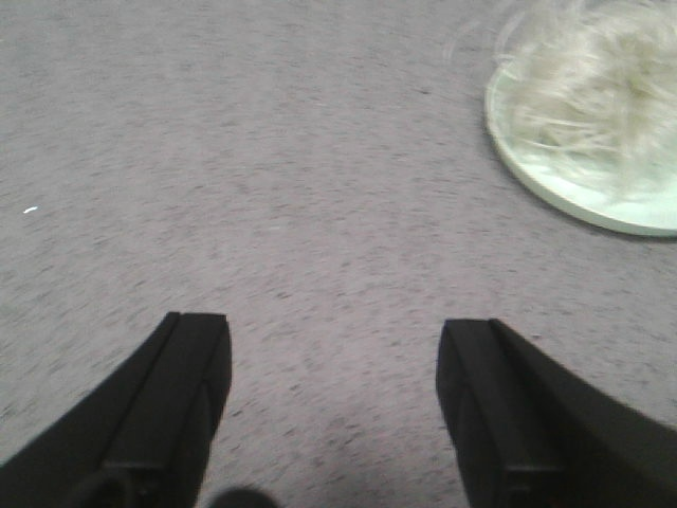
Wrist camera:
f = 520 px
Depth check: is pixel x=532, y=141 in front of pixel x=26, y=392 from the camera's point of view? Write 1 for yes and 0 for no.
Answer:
0
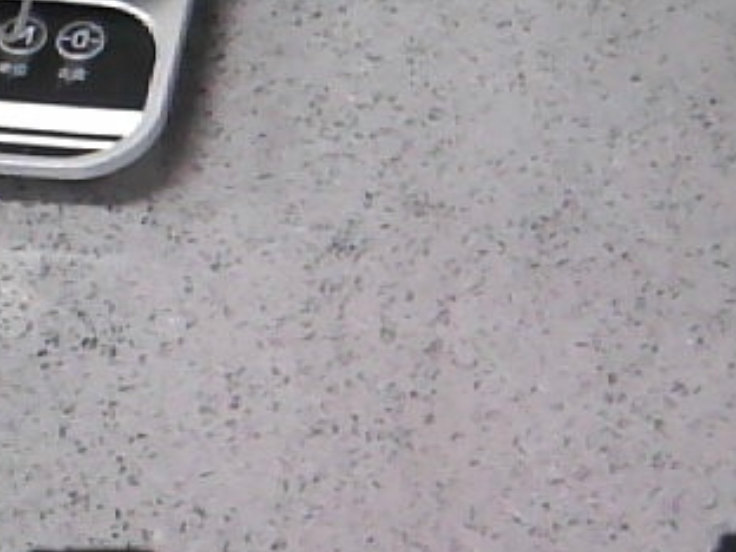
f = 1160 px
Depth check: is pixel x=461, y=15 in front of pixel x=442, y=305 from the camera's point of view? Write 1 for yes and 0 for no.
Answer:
0
